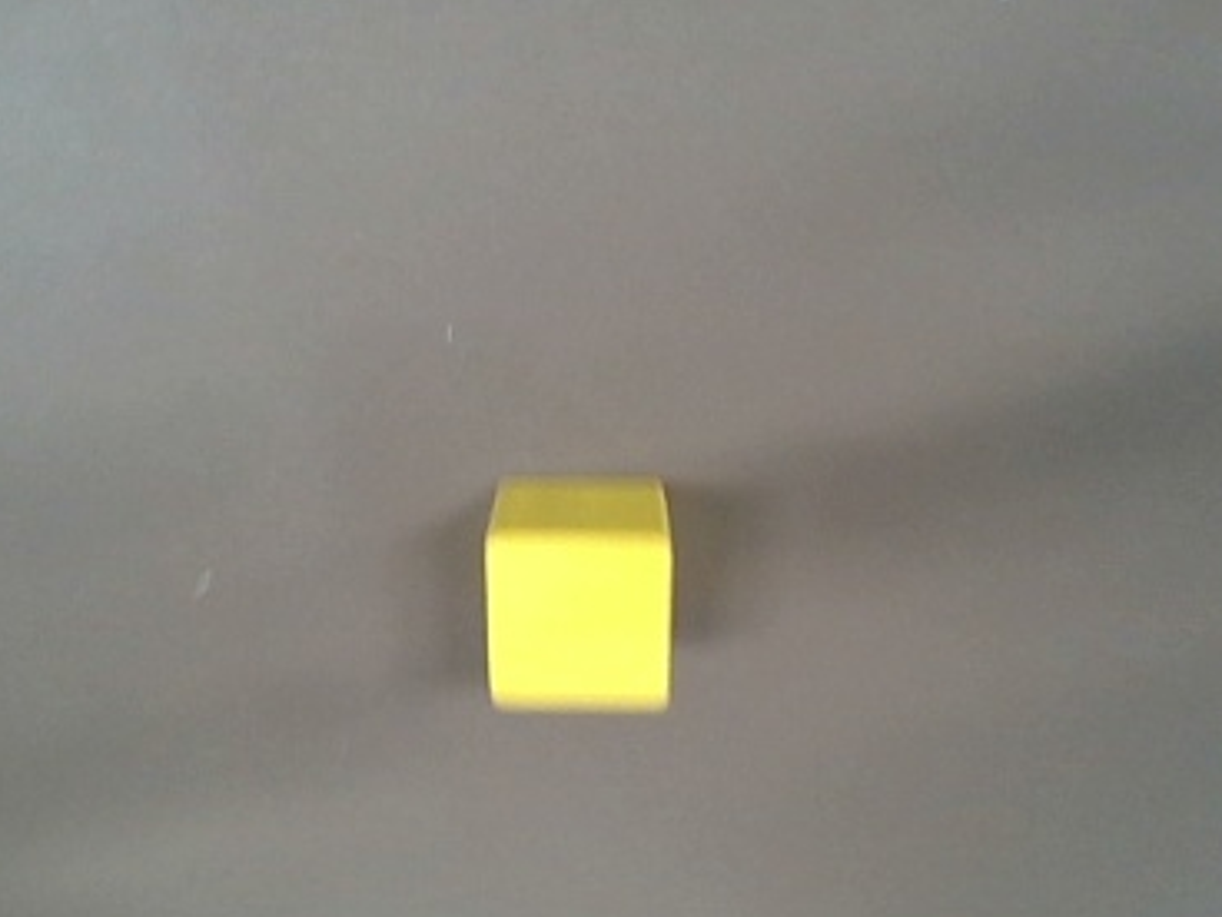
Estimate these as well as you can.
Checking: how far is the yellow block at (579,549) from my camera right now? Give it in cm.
It's 34.8 cm away.

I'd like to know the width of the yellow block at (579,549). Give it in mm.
About 49 mm.

